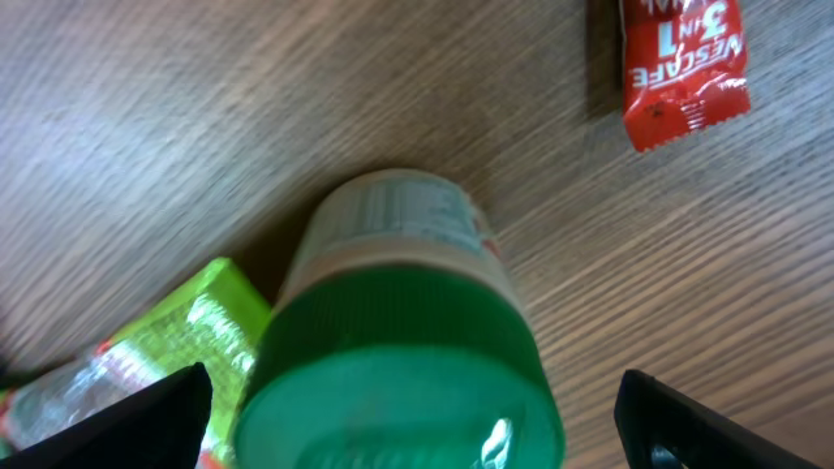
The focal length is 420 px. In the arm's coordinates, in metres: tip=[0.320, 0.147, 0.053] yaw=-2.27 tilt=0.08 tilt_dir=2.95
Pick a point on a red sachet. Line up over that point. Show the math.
Red sachet: at (684, 82)
Where the gripper would land: (407, 240)
Error right in the image ≈ 0.077 m
Error up in the image ≈ 0.057 m
Image right, in the arm's axes = (cos(yaw), sin(yaw)) = (cos(-2.27), sin(-2.27)) = (-0.644, -0.765)
Image up, in the arm's axes = (-sin(yaw), cos(yaw)) = (0.765, -0.644)
Move = error right · image right + error up · image up = 0.077 · (-0.644, -0.765) + 0.057 · (0.765, -0.644) = (-0.006, -0.096) m
Goal = tip + move = (0.320, 0.147) + (-0.006, -0.096) = (0.314, 0.051) m
Length of the move = √((-0.006)² + (-0.096)²) = 0.096 m
Already lined up (within 0.02 m)? 0.096 ≥ 0.02, so no
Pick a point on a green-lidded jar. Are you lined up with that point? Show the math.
Green-lidded jar: at (398, 383)
Where the gripper would land: (407, 240)
Error right in the image ≈ -0.003 m
Error up in the image ≈ 0.019 m, ignoring height (the point only appears below the landing spot because of the viewpoint)
Image right, in the arm's axes = (cos(yaw), sin(yaw)) = (cos(-2.27), sin(-2.27)) = (-0.644, -0.765)
Image up, in the arm's axes = (-sin(yaw), cos(yaw)) = (0.765, -0.644)
Move = error right · image right + error up · image up = -0.003 · (-0.644, -0.765) + 0.019 · (0.765, -0.644) = (0.016, -0.010) m
Goal = tip + move = (0.320, 0.147) + (0.016, -0.010) = (0.336, 0.137) m
Length of the move = √(0.016² + (-0.010)²) = 0.019 m
Lined up (within 0.02 m)? 0.019 < 0.02, so yes
